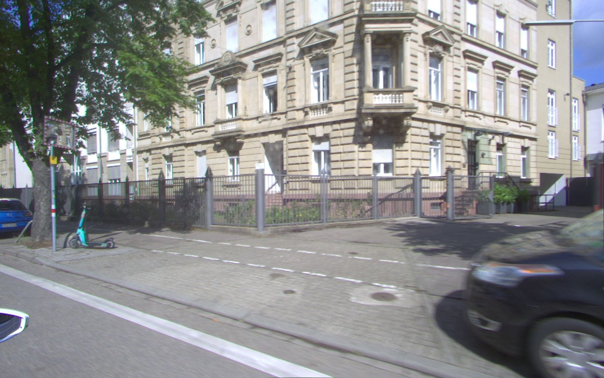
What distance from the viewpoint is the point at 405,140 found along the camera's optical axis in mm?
14480

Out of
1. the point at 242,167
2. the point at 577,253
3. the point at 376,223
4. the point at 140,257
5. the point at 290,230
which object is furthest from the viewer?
the point at 242,167

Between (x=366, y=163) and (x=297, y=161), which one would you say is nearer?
(x=366, y=163)

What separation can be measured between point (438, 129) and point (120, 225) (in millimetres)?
15838

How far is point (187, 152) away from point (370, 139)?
13043 millimetres

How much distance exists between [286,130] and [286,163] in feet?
5.65

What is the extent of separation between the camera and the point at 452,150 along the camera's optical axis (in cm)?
1599

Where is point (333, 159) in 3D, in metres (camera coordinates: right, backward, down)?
(1.53, -15.17, -1.65)

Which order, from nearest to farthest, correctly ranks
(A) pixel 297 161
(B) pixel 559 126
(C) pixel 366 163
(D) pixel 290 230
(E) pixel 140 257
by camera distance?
(E) pixel 140 257
(D) pixel 290 230
(C) pixel 366 163
(A) pixel 297 161
(B) pixel 559 126

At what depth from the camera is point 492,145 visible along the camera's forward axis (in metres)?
18.2

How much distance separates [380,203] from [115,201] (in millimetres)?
13128

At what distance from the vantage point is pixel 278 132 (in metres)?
17.2

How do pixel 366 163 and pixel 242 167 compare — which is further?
pixel 242 167

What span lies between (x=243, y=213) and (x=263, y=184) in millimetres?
3114

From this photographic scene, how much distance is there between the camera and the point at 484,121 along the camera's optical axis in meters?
17.7

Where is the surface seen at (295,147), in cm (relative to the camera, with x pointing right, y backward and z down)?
(-34, -1635, -240)

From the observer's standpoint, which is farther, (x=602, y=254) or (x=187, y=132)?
(x=187, y=132)

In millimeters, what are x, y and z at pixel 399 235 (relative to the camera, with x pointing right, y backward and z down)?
(2950, -9332, 1181)

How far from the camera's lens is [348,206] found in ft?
41.0

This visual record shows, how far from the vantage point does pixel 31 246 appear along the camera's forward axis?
8.85 metres

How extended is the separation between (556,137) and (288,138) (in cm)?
2014

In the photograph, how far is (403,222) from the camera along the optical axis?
1296 cm

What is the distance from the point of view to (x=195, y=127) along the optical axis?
2071cm
